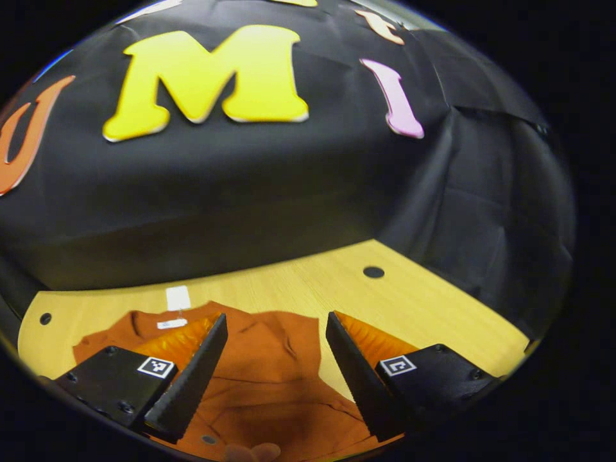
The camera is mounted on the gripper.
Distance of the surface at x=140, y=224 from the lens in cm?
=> 27.3
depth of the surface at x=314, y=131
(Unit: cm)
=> 36.0
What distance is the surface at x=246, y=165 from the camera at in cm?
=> 33.5
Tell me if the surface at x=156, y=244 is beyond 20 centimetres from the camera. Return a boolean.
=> true
